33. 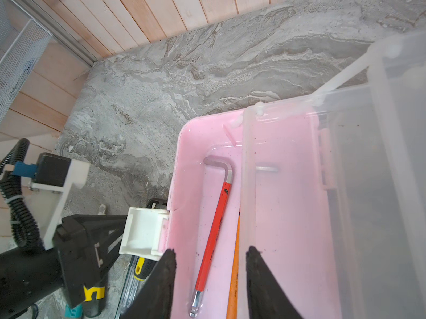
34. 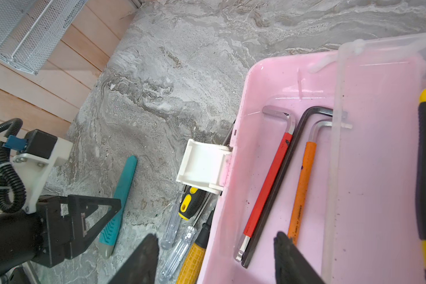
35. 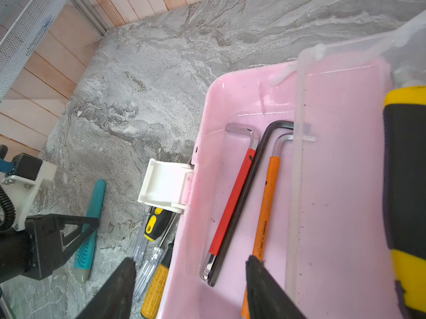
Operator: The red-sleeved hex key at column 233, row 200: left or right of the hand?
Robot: right
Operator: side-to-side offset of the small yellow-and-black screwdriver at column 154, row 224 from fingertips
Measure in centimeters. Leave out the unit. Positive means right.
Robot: -4.0
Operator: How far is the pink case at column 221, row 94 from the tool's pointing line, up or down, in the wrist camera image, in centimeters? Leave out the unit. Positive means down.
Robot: -5.4
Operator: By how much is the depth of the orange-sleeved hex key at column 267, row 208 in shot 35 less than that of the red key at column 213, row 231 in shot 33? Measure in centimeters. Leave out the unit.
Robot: 3.1
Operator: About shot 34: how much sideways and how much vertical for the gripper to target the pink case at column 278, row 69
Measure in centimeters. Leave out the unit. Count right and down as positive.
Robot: 8.3, -4.8
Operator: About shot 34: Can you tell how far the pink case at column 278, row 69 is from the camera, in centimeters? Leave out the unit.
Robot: 23.5
